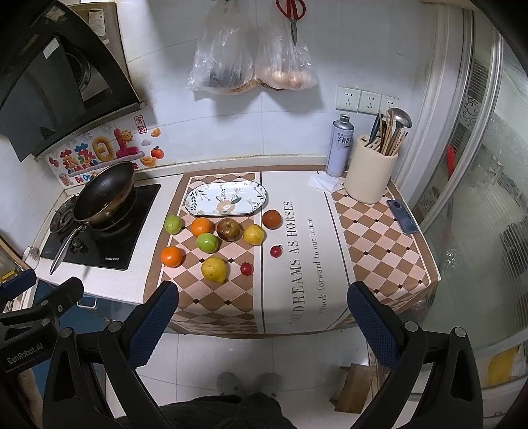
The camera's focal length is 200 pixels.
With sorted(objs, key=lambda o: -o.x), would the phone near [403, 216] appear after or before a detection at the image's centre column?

before

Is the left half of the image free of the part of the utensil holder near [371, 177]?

yes

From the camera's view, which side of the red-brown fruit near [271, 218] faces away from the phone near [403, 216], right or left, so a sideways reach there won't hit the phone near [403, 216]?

left

